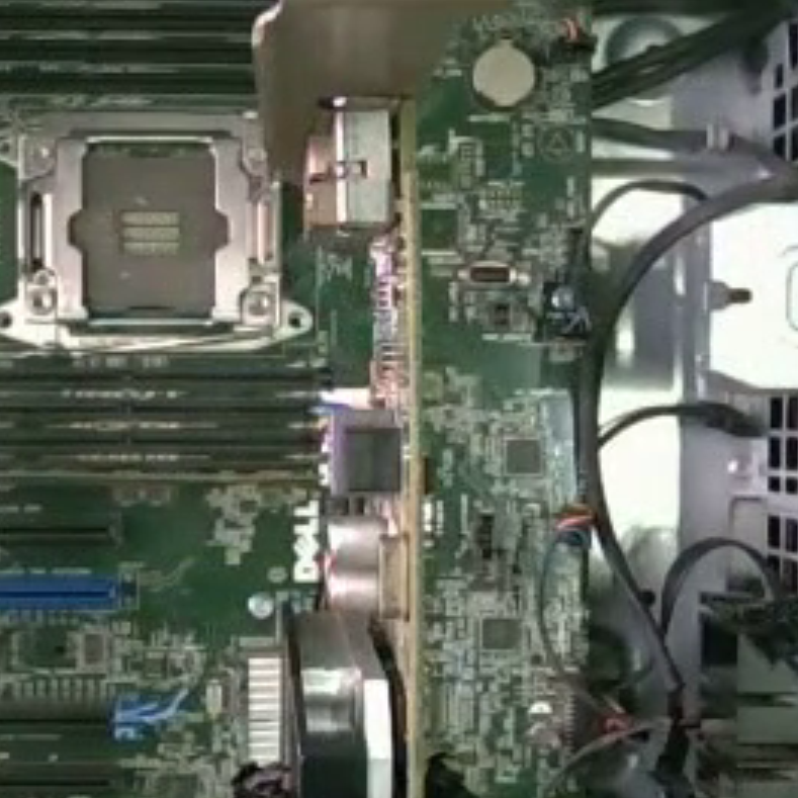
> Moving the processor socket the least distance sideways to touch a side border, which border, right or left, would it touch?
left
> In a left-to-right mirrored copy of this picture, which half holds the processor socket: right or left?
right
